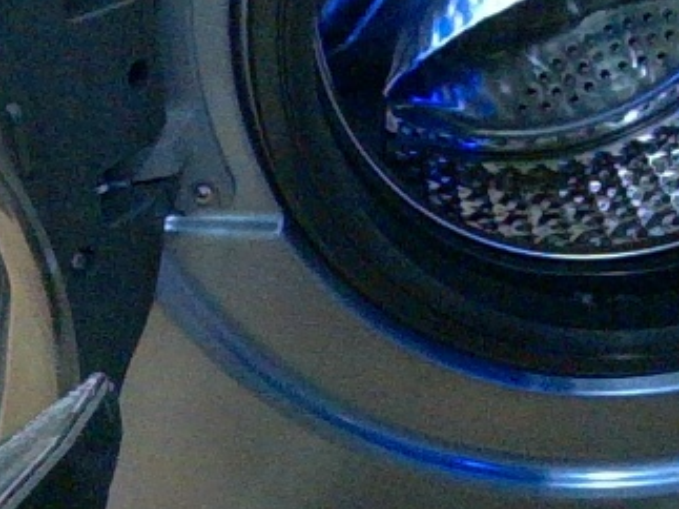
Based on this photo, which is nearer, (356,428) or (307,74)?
(307,74)

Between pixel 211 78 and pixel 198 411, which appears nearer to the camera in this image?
pixel 211 78

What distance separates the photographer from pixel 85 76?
299mm

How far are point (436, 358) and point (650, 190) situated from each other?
0.685ft

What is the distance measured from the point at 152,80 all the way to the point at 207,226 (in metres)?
0.10

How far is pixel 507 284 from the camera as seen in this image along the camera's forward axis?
487 mm

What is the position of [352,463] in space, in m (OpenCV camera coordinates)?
(0.008, 0.125, 0.504)

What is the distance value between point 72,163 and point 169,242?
0.388ft

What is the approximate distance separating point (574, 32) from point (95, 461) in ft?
2.39

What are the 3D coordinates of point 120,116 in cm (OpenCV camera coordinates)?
(-8.3, -5.3, 32.4)

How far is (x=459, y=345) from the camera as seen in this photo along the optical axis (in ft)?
1.51

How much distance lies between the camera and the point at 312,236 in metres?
0.42

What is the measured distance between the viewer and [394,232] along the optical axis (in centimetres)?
44.4

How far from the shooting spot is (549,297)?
1.603 ft

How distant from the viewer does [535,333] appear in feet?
1.53

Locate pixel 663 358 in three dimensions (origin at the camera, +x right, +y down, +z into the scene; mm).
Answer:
(184, 59, 468)

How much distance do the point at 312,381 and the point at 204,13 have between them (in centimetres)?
21.2

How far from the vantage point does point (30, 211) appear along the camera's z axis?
22.1cm

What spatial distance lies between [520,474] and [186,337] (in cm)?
21.3

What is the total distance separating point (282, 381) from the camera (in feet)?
1.54

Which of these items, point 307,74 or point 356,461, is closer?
point 307,74
